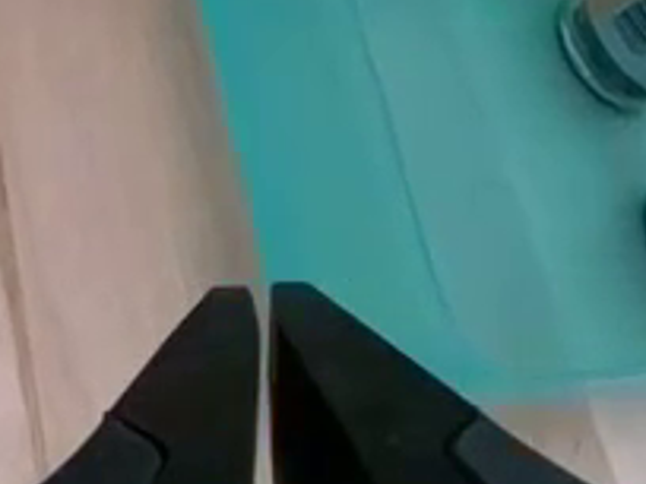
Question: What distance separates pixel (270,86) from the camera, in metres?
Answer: 0.283 m

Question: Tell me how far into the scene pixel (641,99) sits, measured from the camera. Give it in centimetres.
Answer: 42.1 cm

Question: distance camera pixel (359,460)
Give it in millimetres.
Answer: 71 mm

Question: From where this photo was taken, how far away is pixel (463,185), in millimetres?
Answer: 357 mm

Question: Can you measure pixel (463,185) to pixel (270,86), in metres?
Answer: 0.099 m

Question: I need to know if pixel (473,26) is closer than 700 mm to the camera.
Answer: Yes

